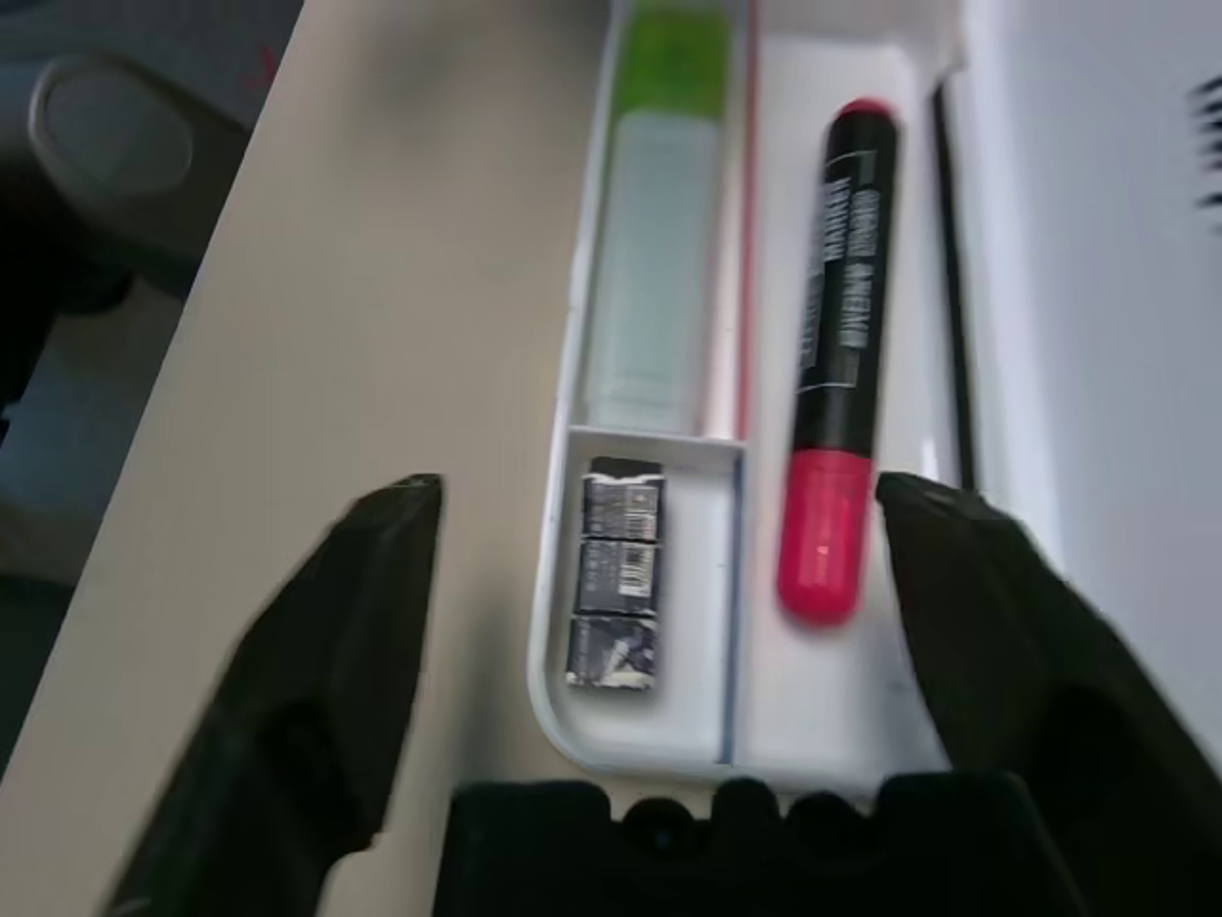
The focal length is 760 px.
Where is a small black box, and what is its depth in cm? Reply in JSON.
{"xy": [608, 648], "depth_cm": 13.7}
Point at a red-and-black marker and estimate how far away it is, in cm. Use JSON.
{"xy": [846, 295], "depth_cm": 16.3}
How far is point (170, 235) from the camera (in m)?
0.342
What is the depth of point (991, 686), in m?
0.087
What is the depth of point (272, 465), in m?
0.162
